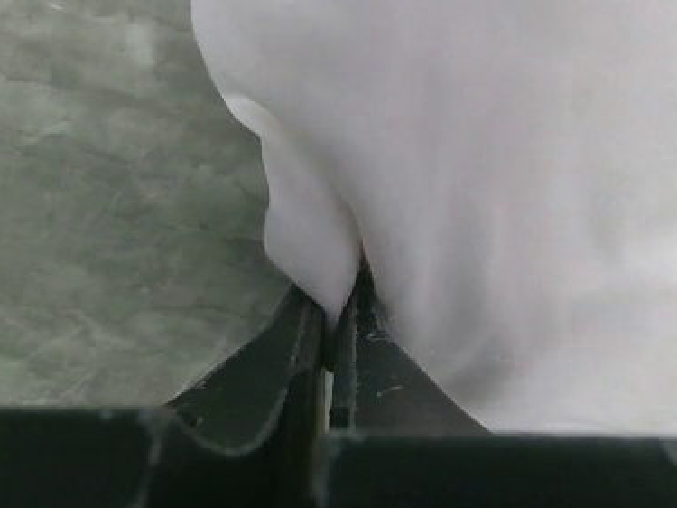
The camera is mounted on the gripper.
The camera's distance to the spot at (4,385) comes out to 0.17 metres.
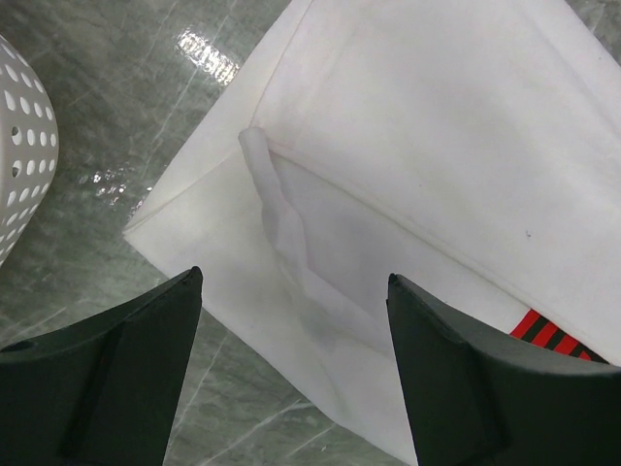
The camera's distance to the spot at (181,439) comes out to 0.23 metres.
